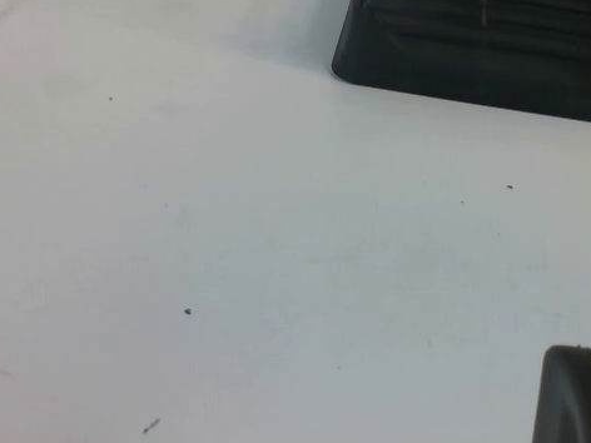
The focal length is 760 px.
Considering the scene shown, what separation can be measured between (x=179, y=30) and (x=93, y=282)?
0.659 ft

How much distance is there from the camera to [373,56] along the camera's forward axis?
0.414m

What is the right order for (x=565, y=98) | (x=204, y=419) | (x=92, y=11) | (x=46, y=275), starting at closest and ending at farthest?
(x=204, y=419), (x=46, y=275), (x=565, y=98), (x=92, y=11)

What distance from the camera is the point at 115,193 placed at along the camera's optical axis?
0.357 meters

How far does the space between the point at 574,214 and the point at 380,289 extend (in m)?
0.103

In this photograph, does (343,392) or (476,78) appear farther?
(476,78)

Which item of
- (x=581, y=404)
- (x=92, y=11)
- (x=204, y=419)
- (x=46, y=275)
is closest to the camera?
(x=581, y=404)

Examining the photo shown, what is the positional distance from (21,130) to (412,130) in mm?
198

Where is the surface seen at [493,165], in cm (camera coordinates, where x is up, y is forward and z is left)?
(2.7, 36.9, -9.7)

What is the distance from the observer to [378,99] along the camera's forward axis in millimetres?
408

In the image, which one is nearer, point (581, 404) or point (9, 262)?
point (581, 404)

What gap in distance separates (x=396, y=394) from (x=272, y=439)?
0.048 metres

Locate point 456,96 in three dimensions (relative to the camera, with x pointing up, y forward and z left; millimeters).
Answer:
(67, 409, -87)

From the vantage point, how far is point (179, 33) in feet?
1.504

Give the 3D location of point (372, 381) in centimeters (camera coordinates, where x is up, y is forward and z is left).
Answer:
(-5.9, 27.7, -2.8)

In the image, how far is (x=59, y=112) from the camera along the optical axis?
405mm

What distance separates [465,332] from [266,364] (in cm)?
7.8

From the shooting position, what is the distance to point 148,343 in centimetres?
29.3

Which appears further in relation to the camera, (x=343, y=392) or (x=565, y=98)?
(x=565, y=98)

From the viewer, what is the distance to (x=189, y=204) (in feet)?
1.152

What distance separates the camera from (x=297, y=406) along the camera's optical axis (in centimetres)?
26.9

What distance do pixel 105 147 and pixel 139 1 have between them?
143 mm

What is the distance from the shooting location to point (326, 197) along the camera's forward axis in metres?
0.353
